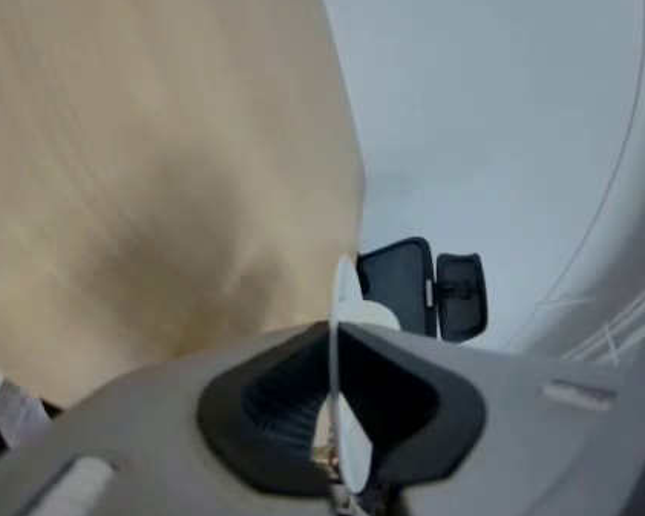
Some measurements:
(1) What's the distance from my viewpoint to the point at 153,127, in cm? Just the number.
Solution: 12.9
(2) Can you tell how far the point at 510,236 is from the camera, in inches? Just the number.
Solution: 44.4
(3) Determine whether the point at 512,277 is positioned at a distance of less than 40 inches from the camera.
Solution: No.
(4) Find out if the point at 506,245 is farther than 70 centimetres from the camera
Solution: Yes.
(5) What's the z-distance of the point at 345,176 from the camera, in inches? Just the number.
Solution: 25.9
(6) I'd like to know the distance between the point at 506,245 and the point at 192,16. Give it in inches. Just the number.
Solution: 64.5
